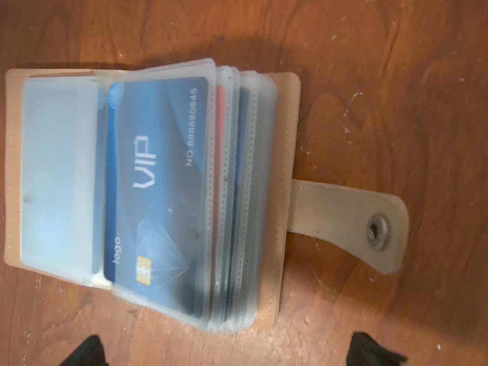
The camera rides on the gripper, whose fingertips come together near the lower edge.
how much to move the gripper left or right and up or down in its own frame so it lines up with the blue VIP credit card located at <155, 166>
Aligning the claw with the blue VIP credit card located at <155, 166> in the gripper's frame takes 3.1 centimeters left and 4.2 centimeters up.
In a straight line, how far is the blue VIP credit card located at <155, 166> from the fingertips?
The fingertips are 6.9 centimeters from the blue VIP credit card located at <155, 166>.
